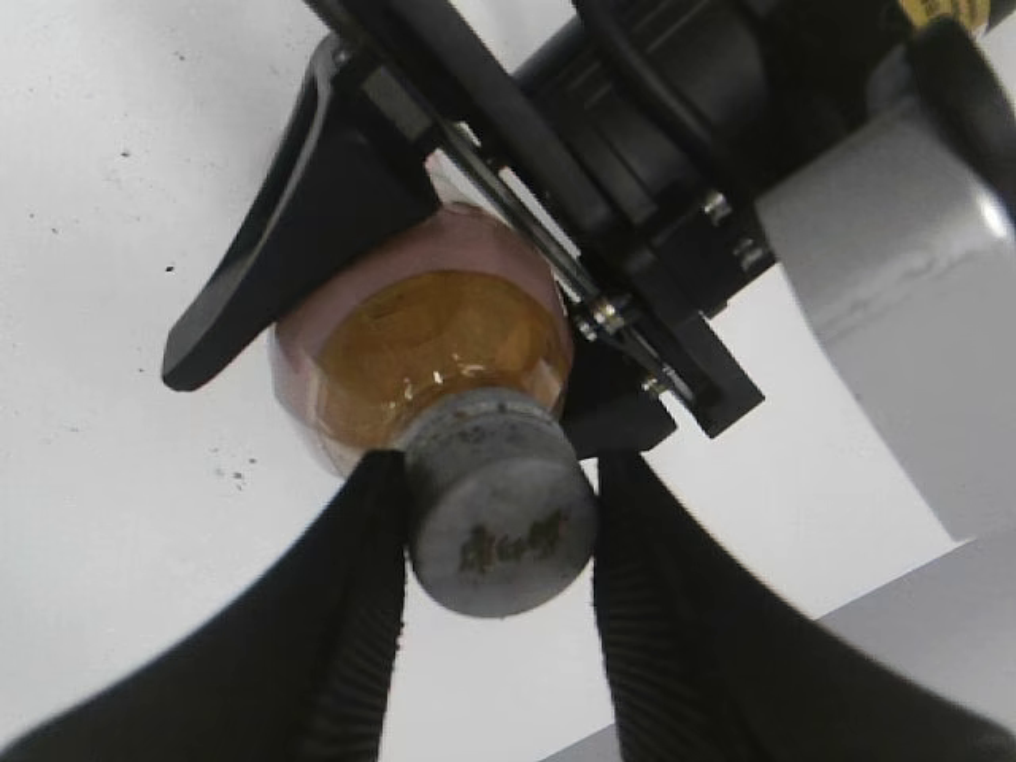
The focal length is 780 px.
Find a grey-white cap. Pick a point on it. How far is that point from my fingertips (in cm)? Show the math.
Where the fingertips would meet: pixel (504, 515), depth ≈ 12.1 cm
Grey-white cap: pixel (502, 535), depth ≈ 10.8 cm
Ahead = object depth - fingertip depth = 10.8 - 12.1 = -1.3 cm
Right of the fingertips ≈ 0.0 cm
Down from the fingertips ≈ 0.0 cm
Straight-line distance = √(ahead² + right² + down²) = √((-1.3)² + 0.0² + 0.0²) = 1.3 cm
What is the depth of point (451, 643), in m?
0.42
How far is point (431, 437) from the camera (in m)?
0.12
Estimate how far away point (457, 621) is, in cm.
41.4
